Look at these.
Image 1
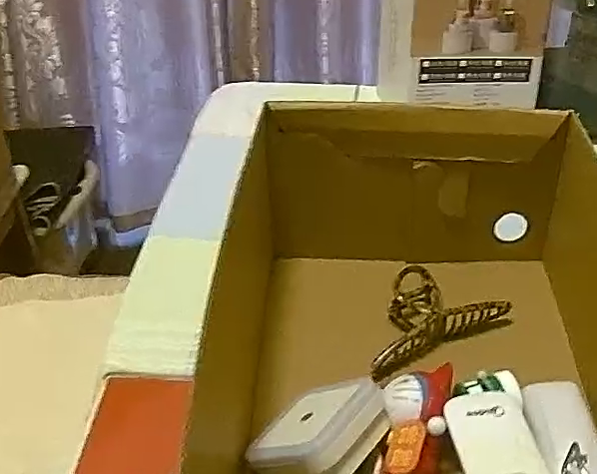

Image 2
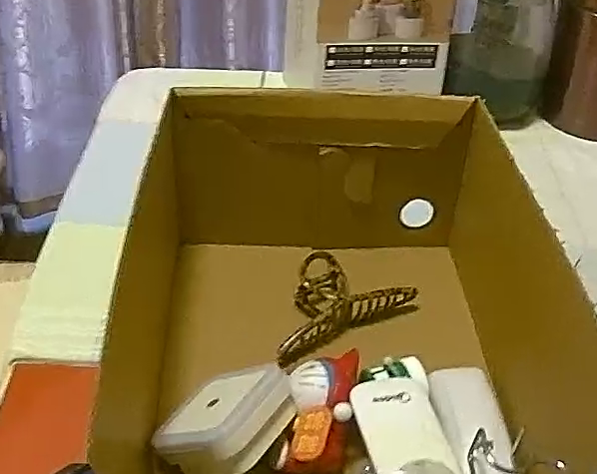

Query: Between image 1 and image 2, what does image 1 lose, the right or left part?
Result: right
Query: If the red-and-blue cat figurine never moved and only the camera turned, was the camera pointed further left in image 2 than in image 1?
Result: no
